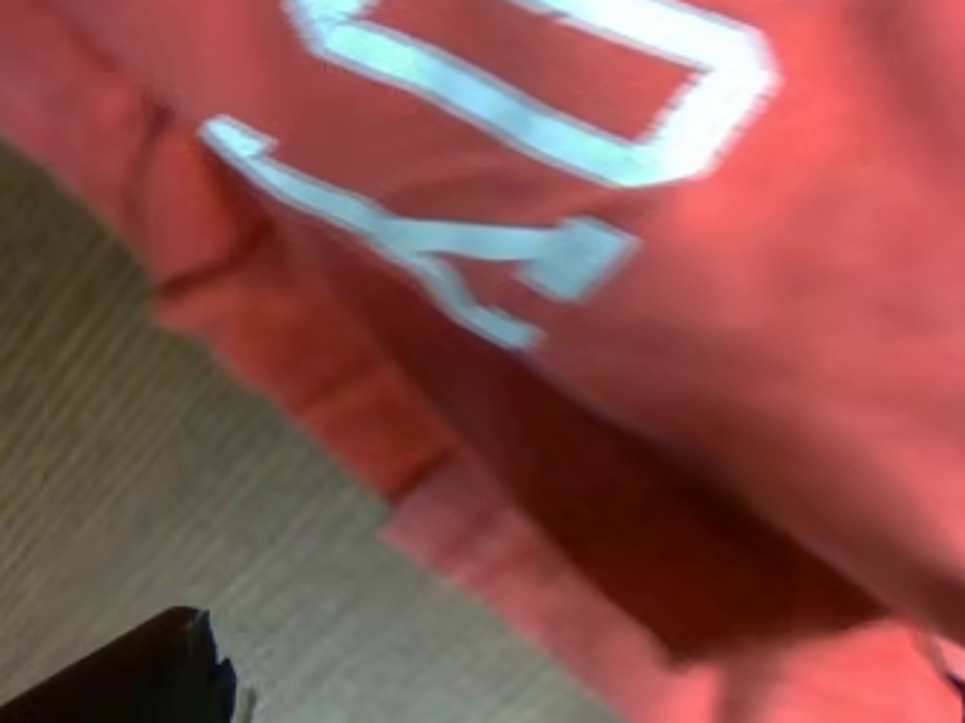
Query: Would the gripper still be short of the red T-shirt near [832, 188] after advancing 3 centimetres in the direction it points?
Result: no
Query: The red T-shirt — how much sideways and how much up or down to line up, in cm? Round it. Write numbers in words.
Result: two centimetres right, four centimetres up
